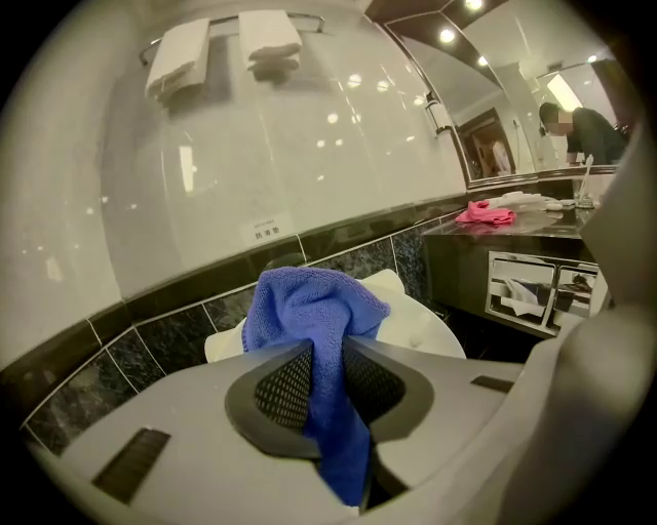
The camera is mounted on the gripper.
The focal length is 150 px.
Calculate the distance from the blue terry cloth at pixel (313, 309) to the spot at (354, 195).
Answer: 30.8 cm
Calculate the distance from the spot at (370, 214) to the spot at (374, 305).
Answer: 29.0 cm
Calculate the distance from the spot at (287, 265) to the spot at (219, 348).
Answer: 20.8 cm
Calculate the distance from the spot at (226, 174) to the spot at (373, 340).
Answer: 35.2 cm
What distance separates the blue terry cloth at pixel (313, 309) from the camera?
Answer: 10.1 cm
